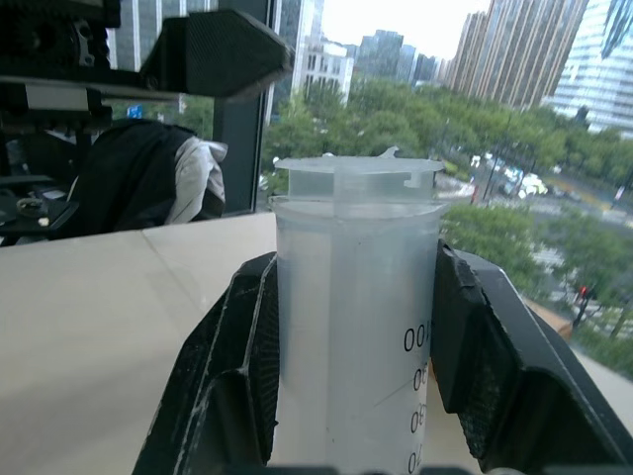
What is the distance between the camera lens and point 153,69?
141mm

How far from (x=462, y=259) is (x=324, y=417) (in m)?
0.047

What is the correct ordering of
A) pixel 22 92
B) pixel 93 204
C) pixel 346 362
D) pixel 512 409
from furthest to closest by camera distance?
pixel 93 204 → pixel 22 92 → pixel 346 362 → pixel 512 409

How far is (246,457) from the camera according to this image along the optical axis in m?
0.068

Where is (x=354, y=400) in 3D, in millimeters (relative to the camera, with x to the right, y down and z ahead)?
(10, 36, 86)

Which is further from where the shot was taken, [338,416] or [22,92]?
[22,92]

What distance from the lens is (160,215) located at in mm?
819

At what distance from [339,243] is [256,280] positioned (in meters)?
0.019

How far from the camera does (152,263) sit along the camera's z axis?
1.695 ft

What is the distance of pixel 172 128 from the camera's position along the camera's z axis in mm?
868

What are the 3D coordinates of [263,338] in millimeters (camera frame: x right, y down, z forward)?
(-9, 20, 76)

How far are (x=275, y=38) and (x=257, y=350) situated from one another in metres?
0.093

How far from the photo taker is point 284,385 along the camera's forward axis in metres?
0.094

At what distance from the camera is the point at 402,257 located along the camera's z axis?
8.2cm

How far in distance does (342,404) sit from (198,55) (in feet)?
0.380

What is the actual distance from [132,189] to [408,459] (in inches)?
33.48

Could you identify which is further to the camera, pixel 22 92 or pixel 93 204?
pixel 93 204

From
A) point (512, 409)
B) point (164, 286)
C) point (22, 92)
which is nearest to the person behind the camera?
point (512, 409)

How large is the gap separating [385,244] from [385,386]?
0.032 metres

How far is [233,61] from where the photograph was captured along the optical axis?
125mm

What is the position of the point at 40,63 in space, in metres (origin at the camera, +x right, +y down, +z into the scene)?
(-0.086, -0.055, 0.123)

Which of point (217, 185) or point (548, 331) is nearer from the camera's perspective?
point (548, 331)

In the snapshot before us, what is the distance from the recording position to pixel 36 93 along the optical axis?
0.122 metres
